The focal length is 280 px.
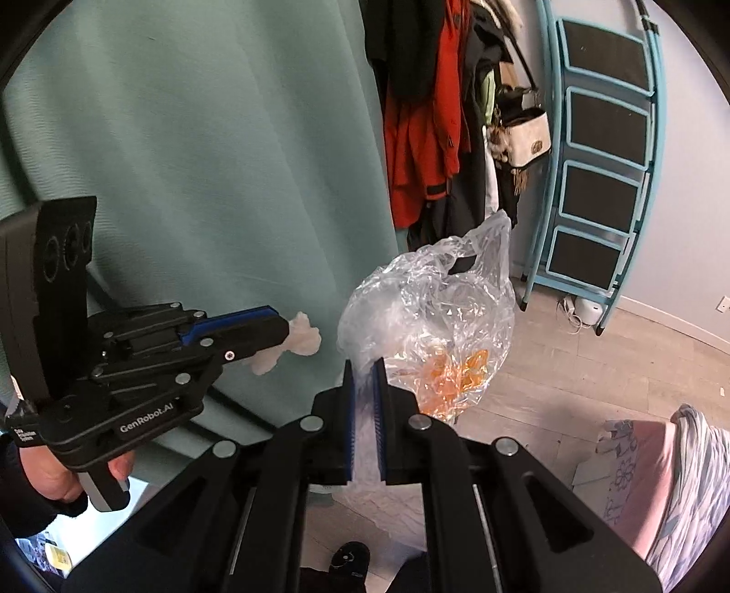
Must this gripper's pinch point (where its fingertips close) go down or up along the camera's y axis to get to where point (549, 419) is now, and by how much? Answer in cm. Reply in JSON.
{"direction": "down", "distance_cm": 36.7}

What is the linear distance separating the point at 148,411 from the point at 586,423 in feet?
3.689

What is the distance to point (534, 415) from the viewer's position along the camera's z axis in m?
0.769

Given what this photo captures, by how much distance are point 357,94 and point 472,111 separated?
0.864ft

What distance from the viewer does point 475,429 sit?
31.71 inches

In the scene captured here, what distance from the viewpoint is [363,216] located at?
0.521m

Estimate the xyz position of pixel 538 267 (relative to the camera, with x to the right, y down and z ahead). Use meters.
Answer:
(0.669, -0.132, 0.909)

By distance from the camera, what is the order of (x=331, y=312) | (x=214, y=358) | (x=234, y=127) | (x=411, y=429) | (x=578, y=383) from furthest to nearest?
(x=578, y=383) → (x=331, y=312) → (x=234, y=127) → (x=214, y=358) → (x=411, y=429)

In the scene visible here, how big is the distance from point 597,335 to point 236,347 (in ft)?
4.227

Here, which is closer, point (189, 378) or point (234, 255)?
point (189, 378)

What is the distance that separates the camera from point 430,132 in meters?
0.511

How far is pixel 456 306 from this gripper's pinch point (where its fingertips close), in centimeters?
5.8

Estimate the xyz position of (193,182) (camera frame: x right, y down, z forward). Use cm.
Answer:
(-18.4, -13.0, 24.5)

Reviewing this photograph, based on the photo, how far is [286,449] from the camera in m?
0.065

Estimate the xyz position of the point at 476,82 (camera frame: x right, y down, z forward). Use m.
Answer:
(0.247, -0.476, 0.428)

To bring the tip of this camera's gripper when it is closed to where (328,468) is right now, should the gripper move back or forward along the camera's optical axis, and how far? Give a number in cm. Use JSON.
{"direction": "back", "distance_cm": 6.7}

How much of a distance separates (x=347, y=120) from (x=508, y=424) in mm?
957

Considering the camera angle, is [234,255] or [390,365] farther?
[234,255]

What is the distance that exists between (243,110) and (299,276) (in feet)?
0.853

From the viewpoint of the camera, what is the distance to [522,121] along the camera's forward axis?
20.80 inches

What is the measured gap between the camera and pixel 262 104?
25.8 cm

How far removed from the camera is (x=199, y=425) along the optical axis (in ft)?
0.858

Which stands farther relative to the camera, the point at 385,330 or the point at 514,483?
the point at 385,330

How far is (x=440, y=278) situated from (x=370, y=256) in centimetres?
46.5

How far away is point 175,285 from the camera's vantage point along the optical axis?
0.895 feet

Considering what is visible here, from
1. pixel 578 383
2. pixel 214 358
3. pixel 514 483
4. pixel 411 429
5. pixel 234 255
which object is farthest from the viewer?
pixel 578 383

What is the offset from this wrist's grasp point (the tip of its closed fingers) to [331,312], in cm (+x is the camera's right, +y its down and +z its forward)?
(-5.9, -1.7, 38.9)
